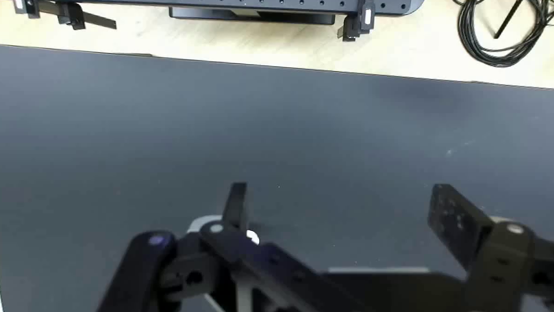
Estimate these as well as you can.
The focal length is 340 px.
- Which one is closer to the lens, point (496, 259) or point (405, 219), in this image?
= point (496, 259)
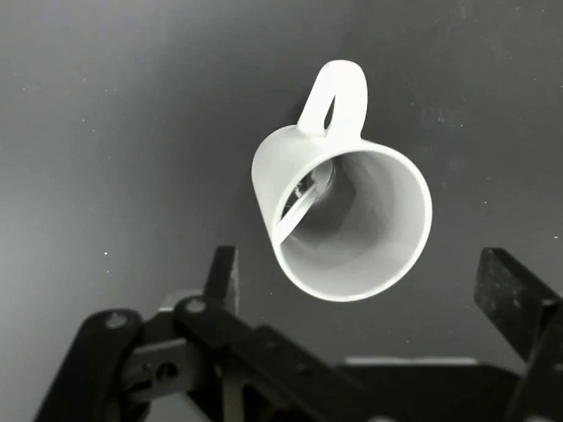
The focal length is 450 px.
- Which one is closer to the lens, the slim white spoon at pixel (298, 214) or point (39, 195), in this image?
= slim white spoon at pixel (298, 214)
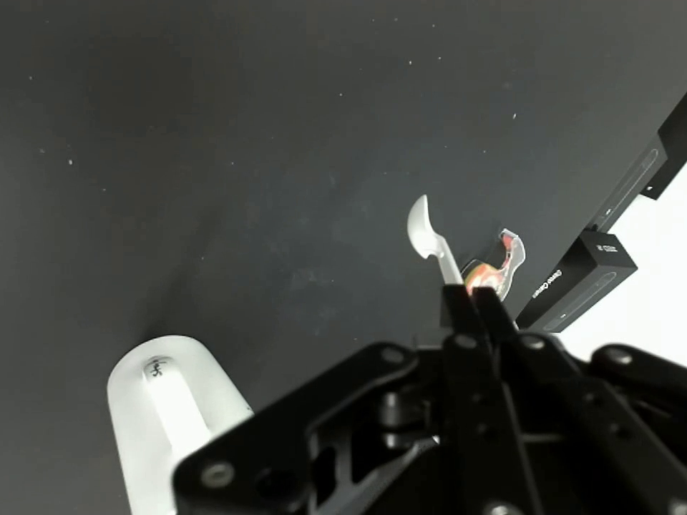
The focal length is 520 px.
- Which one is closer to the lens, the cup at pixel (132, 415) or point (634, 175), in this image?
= cup at pixel (132, 415)
